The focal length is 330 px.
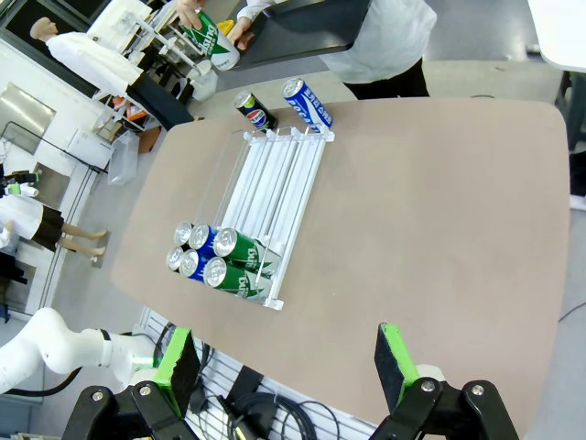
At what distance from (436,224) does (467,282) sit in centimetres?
10.9

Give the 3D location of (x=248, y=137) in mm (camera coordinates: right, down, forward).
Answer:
(-112, -229, 806)

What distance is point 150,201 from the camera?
1.021m

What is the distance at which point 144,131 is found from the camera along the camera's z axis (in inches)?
133.06

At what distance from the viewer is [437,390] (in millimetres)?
90

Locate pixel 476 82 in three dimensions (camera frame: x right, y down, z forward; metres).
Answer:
(0.986, -0.787, 1.491)

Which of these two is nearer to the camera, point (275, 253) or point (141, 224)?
point (275, 253)

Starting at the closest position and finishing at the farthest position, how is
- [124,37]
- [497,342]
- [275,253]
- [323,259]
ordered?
[497,342] < [323,259] < [275,253] < [124,37]

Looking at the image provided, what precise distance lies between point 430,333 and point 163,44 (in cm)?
344.4

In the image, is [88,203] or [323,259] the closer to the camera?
[323,259]

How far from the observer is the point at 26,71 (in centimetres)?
291.8

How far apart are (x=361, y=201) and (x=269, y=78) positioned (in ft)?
7.319

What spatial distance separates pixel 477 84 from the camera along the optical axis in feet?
4.873

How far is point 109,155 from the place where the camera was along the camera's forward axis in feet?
12.394

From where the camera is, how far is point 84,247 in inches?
115.72

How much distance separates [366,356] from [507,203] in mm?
330

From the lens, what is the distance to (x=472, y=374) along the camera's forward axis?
39.8 cm

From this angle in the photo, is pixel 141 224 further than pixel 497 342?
Yes

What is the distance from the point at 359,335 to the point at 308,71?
2176mm

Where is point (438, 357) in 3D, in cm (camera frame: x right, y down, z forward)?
(21.2, 18.9, 43.4)

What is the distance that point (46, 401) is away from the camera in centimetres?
304.9

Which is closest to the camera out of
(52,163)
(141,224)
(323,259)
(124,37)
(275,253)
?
(323,259)

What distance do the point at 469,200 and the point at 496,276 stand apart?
0.132 metres
